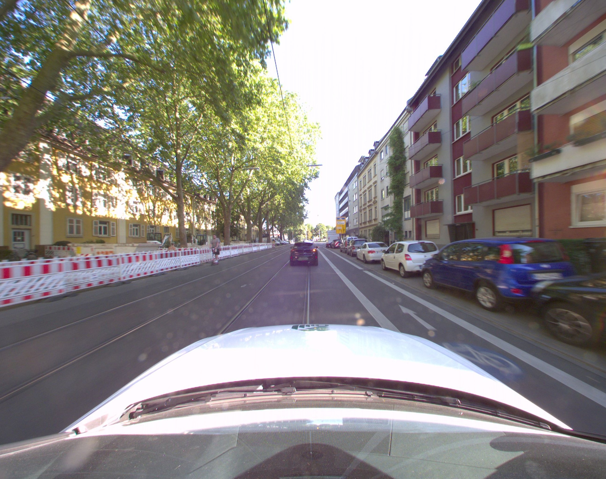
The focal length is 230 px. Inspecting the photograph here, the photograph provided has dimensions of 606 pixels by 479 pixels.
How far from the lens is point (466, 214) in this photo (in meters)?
16.0

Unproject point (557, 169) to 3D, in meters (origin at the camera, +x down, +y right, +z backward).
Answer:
(-2.51, 9.22, -8.36)

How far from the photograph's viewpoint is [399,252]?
9567mm

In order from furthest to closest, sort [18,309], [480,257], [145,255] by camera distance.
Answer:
[145,255]
[18,309]
[480,257]

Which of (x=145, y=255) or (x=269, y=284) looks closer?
(x=269, y=284)

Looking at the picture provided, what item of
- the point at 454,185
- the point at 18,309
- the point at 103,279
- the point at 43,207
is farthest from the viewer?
the point at 43,207

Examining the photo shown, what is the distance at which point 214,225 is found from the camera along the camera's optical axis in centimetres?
5330

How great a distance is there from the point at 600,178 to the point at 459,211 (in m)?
9.17

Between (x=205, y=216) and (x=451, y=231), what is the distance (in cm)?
4613

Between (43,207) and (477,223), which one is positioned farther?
(43,207)

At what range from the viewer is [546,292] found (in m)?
3.52

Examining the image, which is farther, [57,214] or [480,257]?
[57,214]

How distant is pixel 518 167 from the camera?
10.6 m

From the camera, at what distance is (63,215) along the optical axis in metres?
20.5

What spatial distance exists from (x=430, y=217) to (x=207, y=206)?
4473 centimetres

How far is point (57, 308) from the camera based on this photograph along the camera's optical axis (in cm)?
538

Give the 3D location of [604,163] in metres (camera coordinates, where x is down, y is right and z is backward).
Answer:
(-2.29, 9.23, -7.05)

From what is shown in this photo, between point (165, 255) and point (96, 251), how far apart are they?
3.87 meters

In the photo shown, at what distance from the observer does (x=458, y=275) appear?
5.71m

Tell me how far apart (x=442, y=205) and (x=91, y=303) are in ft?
68.7

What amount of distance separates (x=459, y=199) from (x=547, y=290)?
1555 cm

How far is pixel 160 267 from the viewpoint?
11218 millimetres

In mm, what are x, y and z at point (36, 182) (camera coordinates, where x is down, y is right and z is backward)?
(-4461, -21928, -18380)
